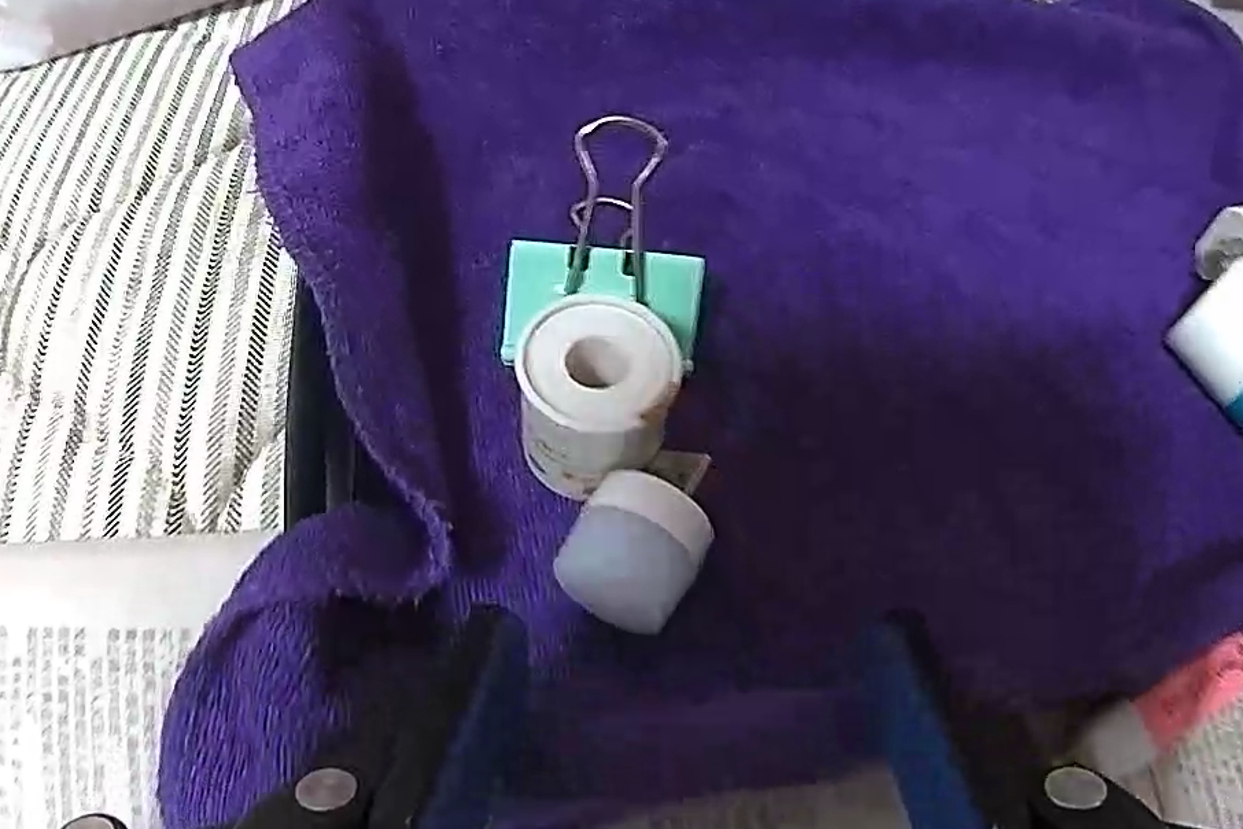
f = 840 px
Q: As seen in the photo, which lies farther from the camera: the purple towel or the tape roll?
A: the purple towel
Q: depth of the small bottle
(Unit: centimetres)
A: 14 cm
